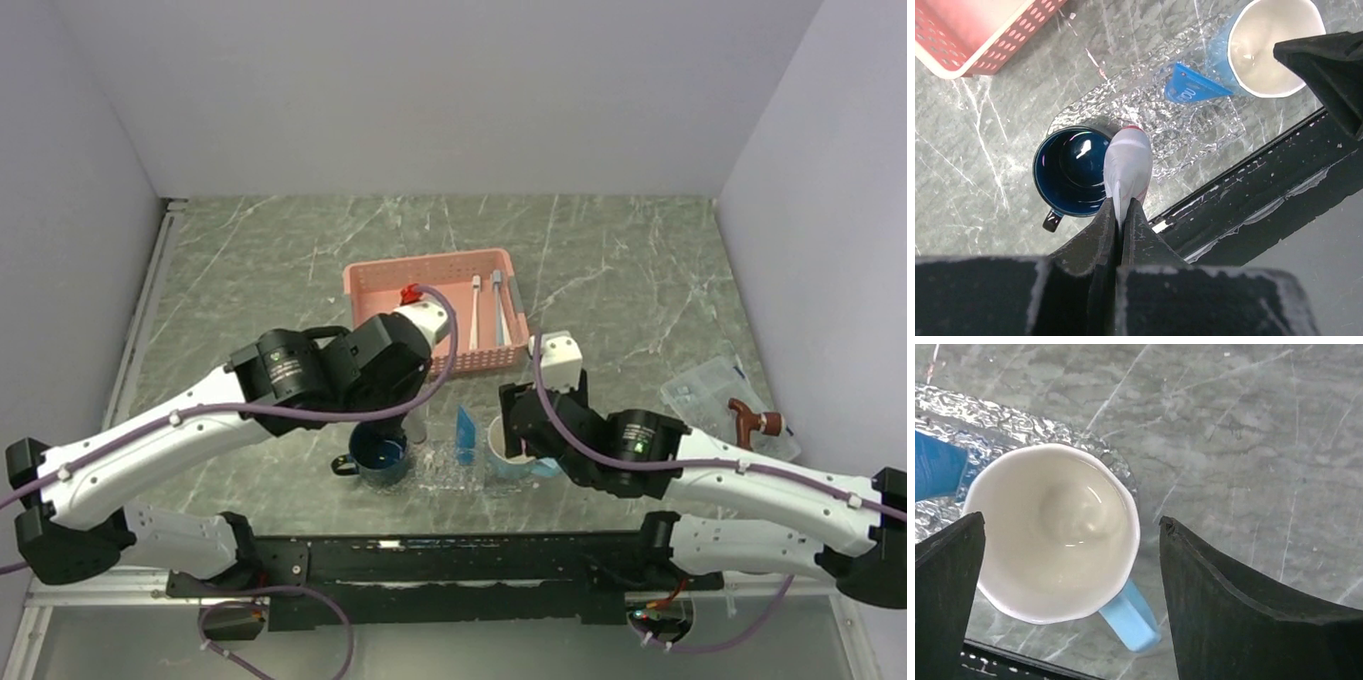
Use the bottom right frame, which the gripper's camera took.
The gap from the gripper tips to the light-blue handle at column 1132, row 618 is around 7.3cm.
